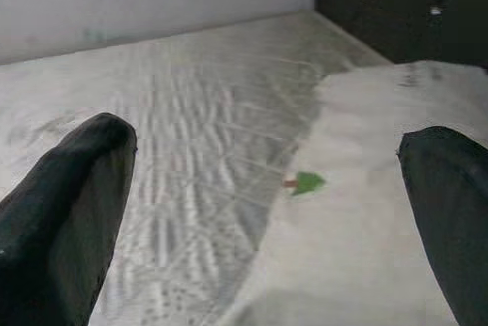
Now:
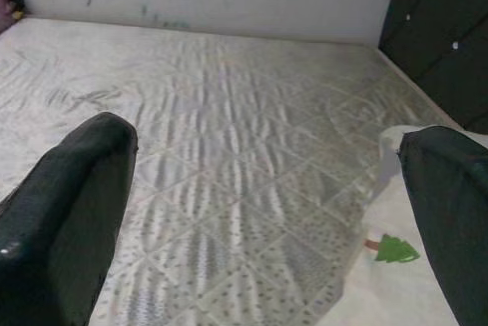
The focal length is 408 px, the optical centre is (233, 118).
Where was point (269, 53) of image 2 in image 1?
[211, 42]
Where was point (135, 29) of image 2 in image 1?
[82, 53]
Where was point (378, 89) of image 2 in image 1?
[316, 48]
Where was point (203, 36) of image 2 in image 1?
[147, 43]
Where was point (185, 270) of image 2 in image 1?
[148, 251]
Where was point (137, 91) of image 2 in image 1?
[90, 110]
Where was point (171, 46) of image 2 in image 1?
[118, 60]
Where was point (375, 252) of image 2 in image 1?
[292, 189]
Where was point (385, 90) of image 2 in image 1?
[322, 47]
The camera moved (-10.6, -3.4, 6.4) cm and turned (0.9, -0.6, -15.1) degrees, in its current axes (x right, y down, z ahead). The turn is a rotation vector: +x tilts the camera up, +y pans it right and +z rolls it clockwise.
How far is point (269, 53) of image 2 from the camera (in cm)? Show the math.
Same point in image 1: (211, 42)
Lens distortion: small
Without the rotation = (211, 42) rotated by (-0.9, 0.6, 15.1) degrees = (235, 46)
Disparity in x = 235 - 269 = -34 px
Pixels from centre = 235 - 233 = 2 px
Depth = (focal length * move right - pixels from centre * move ahead) / disparity = (408 * (-10.6) - 2 * 6.4) / (-34) = (-4324.8 - 12.8) / (-34) = -4337.6 / (-34) = 127.6 cm
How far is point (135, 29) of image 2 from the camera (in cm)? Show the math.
Same point in image 1: (82, 53)
Lens distortion: small
Without the rotation = (82, 53) rotated by (-0.9, 0.6, 15.1) degrees = (108, 23)
Disparity in x = 108 - 135 = -27 px
Pixels from centre = 108 - 233 = -125 px
Depth = (focal length * move right - pixels from centre * move ahead) / disparity = (408 * (-10.6) - (-125) * 6.4) / (-27) = (-4324.8 - (-800)) / (-27) = -3524.8 / (-27) = 130.5 cm
